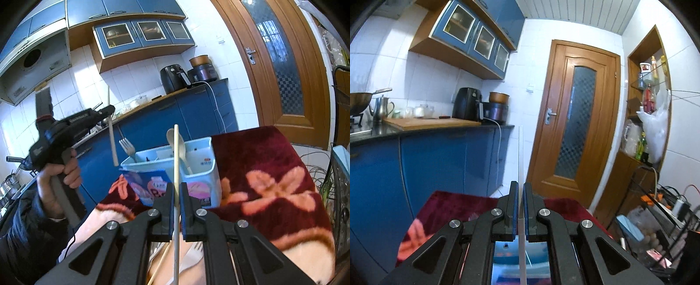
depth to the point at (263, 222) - 6.0 inches
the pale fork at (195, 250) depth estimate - 6.4 inches
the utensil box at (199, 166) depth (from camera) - 10.5 inches
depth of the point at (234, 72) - 45.4 inches
